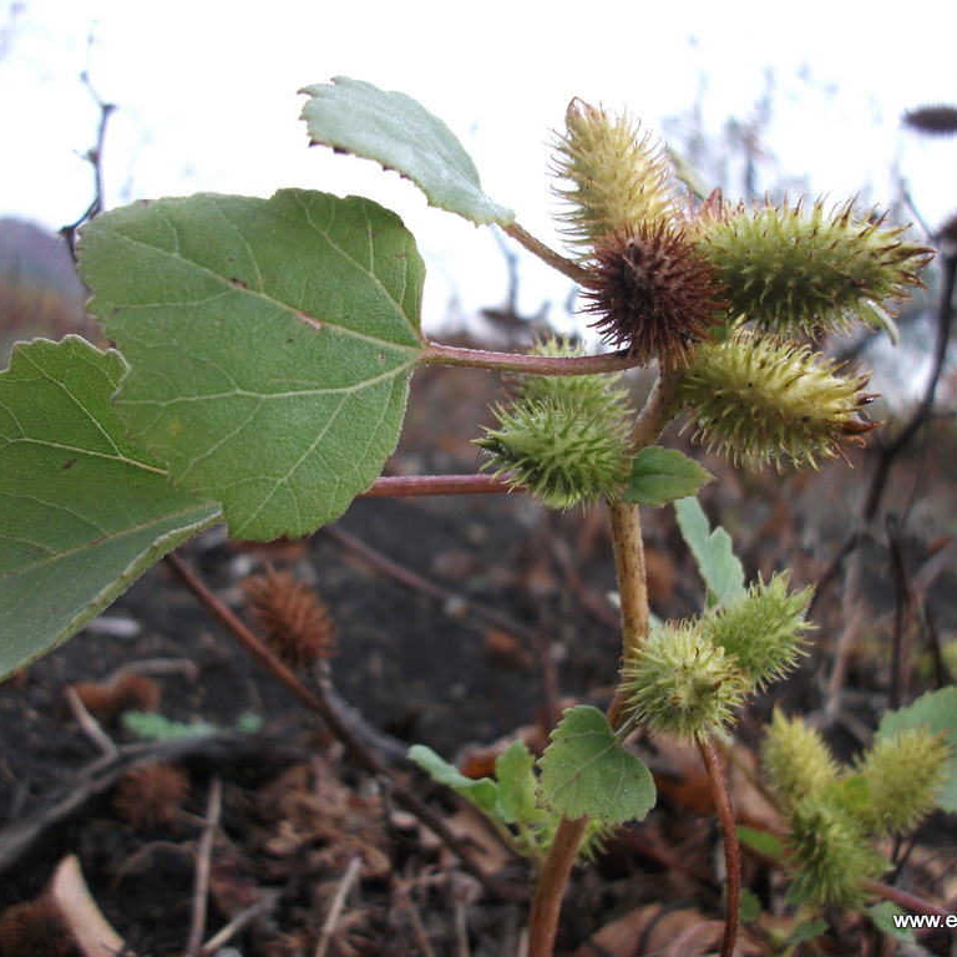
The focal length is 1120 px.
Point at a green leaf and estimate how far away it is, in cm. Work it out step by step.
Pixel: (261, 347)
Opposite edges: (171, 201), (355, 494)
Span in the image = √((355 − 171)² + (494 − 201)²) = 346 px
Physical span ≈ 4.5 cm
Distance = focal length × physical span / span in the image = 1120 × 4.5 / 346 = 14.6 cm
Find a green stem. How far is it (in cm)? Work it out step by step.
Pixel: (527, 363)
Opposite edges: (423, 355), (644, 363)
Span in the image = √((644 − 423)² + (363 − 355)²) = 221 px
Physical span ≈ 3.0 cm
Distance = focal length × physical span / span in the image = 1120 × 3.0 / 221 = 15.2 cm
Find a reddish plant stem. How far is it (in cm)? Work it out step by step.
Pixel: (333, 724)
Opposite edges: (166, 555), (509, 897)
Span in the image = √((509 − 166)² + (897 − 555)²) = 484 px
Physical span ≈ 9.4 cm
Distance = focal length × physical span / span in the image = 1120 × 9.4 / 484 = 21.8 cm
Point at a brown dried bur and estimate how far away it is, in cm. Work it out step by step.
Pixel: (292, 618)
Opposite edges: (257, 577), (324, 658)
Span in the image = √((324 − 257)² + (658 − 577)²) = 105 px
Physical span ≈ 2.1 cm
Distance = focal length × physical span / span in the image = 1120 × 2.1 / 105 = 22.4 cm
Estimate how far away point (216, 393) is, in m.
0.142
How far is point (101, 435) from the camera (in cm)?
16.5
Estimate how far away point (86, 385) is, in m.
0.165
